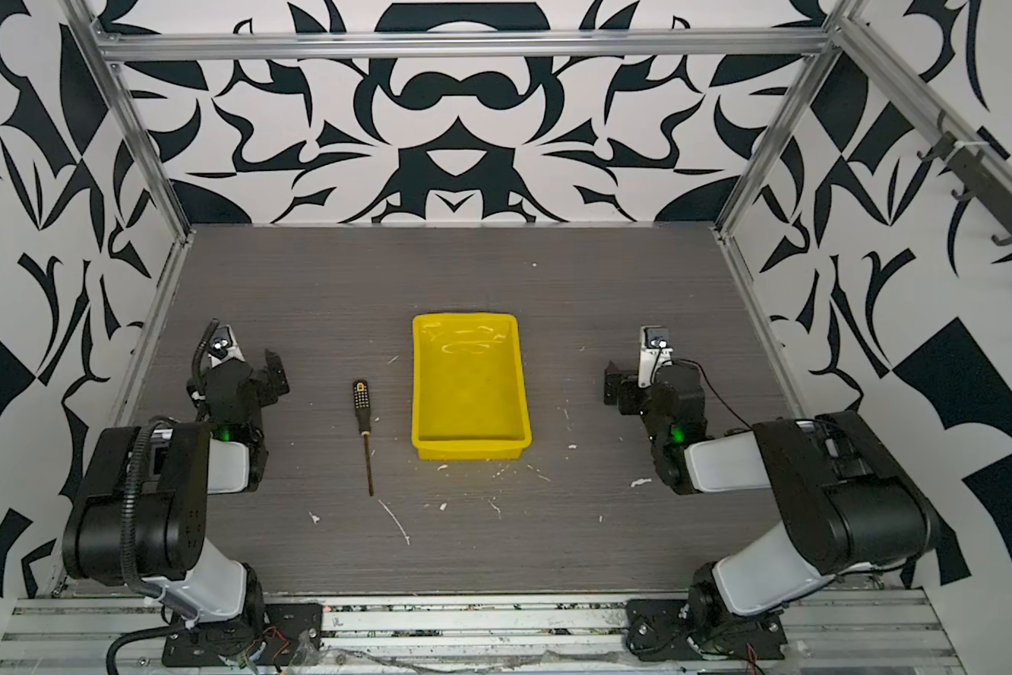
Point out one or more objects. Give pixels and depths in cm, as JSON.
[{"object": "yellow plastic bin", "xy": [469, 397], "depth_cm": 97.1}]
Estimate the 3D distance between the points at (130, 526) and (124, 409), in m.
0.678
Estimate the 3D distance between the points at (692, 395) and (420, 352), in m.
0.419
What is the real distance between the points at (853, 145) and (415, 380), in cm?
79.2
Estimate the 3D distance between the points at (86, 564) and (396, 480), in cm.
49.9
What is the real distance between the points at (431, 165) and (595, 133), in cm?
32.7
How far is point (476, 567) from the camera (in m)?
0.816
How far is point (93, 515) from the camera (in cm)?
45.8
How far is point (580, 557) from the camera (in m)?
0.819
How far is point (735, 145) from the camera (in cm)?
113.6
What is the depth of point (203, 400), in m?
0.721
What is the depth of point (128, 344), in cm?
109.3
